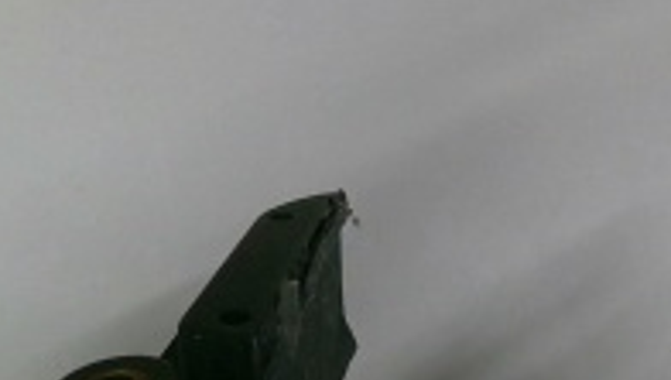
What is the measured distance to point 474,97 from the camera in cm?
16.1

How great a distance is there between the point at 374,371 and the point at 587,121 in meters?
0.072

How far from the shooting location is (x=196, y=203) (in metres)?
0.150

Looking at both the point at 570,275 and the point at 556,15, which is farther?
the point at 556,15

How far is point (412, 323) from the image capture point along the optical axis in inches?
5.43

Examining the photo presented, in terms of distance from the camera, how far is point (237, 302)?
78 millimetres

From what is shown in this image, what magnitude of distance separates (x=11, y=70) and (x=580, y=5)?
12.5 centimetres

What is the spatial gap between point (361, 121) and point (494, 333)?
0.053 m

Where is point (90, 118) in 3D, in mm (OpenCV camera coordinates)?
(-48, -14, 159)

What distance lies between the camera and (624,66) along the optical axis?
0.165 meters

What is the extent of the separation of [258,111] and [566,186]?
6.6 centimetres

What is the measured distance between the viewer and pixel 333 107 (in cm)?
16.0

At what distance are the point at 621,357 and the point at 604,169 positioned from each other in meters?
0.041

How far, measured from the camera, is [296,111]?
6.29 inches

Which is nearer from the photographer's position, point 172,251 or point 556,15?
point 172,251

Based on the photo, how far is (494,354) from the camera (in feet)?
0.442

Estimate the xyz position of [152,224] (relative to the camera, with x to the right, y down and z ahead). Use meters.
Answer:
(-0.034, 0.007, 0.148)

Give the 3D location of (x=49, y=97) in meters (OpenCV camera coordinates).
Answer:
(-0.056, -0.018, 0.161)

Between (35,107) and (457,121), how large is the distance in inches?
3.33

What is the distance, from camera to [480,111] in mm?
160

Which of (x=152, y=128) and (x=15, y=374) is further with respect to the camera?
(x=152, y=128)
